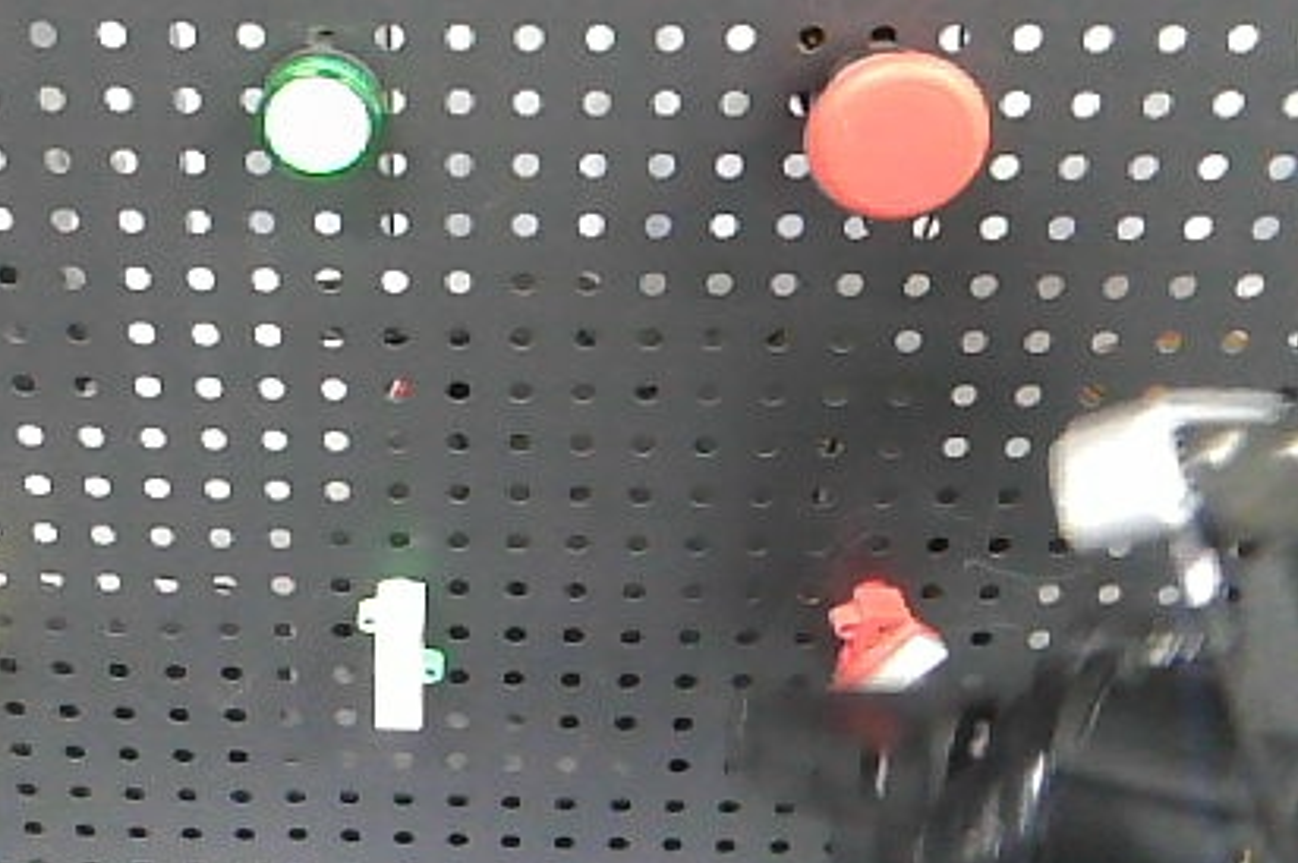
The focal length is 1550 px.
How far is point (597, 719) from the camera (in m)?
0.439
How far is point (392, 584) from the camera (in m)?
0.417
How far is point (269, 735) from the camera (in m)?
0.447
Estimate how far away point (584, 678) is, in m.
0.433
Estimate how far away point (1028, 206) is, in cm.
36.7
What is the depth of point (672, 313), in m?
0.380
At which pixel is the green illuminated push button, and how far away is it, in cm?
(322, 114), 34.6 cm
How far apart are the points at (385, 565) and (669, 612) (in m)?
0.078
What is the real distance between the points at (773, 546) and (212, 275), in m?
0.164
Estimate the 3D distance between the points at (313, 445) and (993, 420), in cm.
17.4
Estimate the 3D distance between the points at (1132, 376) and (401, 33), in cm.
20.2
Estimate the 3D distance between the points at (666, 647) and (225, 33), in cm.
20.8
